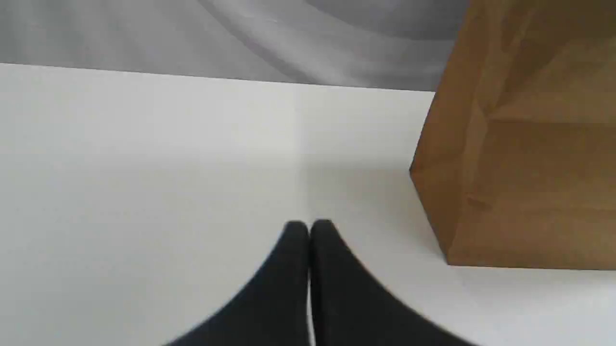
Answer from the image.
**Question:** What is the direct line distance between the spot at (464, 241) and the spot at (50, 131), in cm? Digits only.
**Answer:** 30.7

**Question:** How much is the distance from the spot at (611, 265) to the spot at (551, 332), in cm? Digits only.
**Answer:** 7.1

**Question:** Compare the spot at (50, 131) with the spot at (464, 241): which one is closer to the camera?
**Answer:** spot at (464, 241)

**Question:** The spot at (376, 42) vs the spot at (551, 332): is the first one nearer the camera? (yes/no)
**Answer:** no

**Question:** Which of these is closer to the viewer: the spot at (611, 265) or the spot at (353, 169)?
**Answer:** spot at (611, 265)

